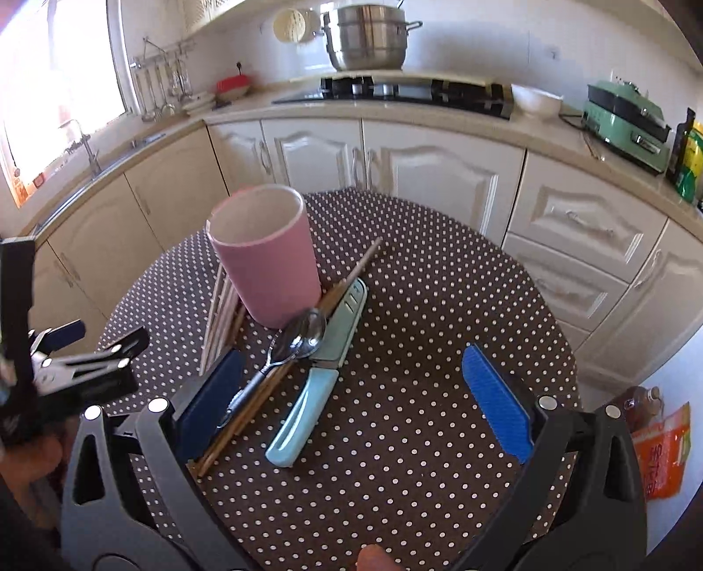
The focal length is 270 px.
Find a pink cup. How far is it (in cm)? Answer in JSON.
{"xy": [268, 259], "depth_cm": 19.6}
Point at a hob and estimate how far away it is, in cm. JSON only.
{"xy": [395, 92], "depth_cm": 62.7}
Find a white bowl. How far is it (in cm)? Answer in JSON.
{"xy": [535, 101], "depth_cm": 46.8}
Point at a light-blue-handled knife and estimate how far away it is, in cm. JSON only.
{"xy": [307, 403], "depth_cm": 19.1}
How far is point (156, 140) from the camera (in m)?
0.829
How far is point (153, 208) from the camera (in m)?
0.909
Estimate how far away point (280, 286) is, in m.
0.218
